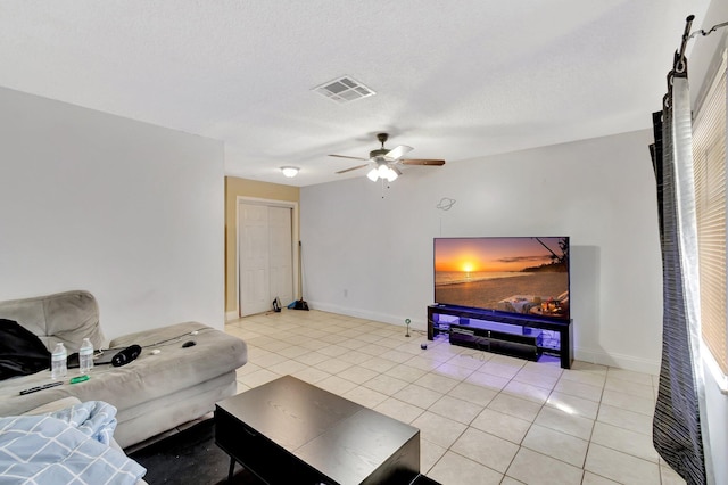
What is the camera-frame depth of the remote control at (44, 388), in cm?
183.4
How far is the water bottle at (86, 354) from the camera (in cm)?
210.9
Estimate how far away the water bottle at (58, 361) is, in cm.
202.1
